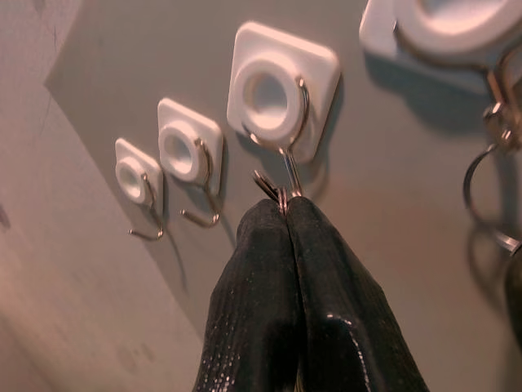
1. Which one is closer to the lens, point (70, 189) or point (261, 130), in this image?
Point (261, 130)
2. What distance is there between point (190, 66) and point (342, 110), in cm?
Roughly 7.4 cm
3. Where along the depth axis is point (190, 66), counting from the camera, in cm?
Roughly 14.8 cm
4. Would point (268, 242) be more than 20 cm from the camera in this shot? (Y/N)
N
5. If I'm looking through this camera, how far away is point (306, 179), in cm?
Roughly 13.5 cm
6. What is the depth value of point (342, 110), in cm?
Roughly 11.5 cm
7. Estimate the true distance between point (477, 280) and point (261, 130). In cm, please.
Roughly 9.0 cm
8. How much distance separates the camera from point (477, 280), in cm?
Roughly 10.9 cm
